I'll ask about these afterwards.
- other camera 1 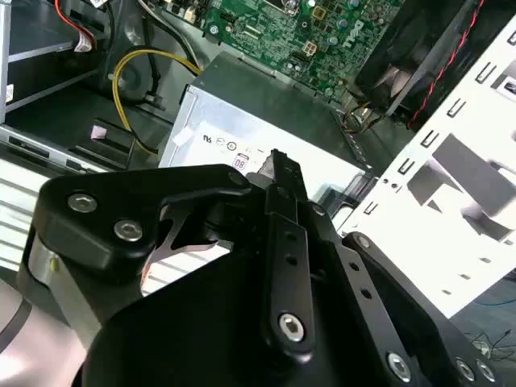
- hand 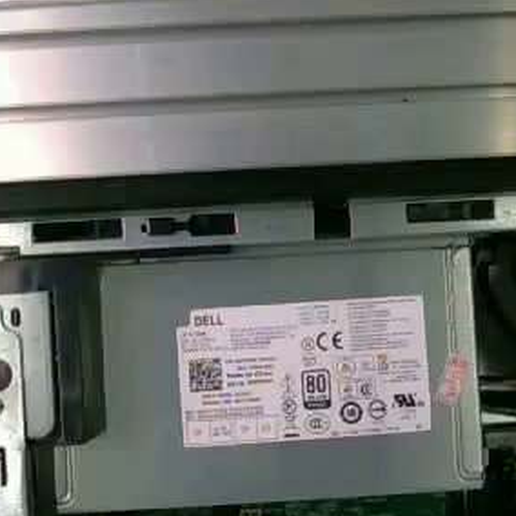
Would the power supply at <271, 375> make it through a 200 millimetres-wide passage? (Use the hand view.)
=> yes
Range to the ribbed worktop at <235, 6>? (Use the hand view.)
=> 385 millimetres
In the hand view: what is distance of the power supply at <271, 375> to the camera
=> 224 millimetres
